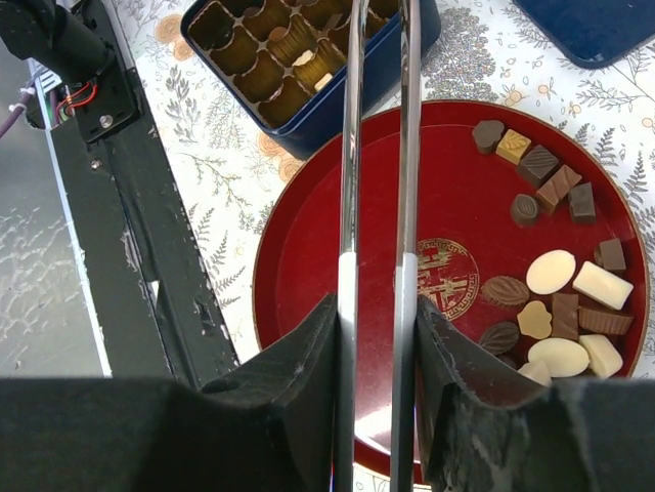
1. Which side should I shove the red plate at (473,245) from, right or left, so it slides out of the frame across the closer side edge?
(1) left (2) right
1
2. If the robot shifts sideways to the camera's left, does it go toward or away from the red plate at (473,245)?
(1) away from (2) toward
1
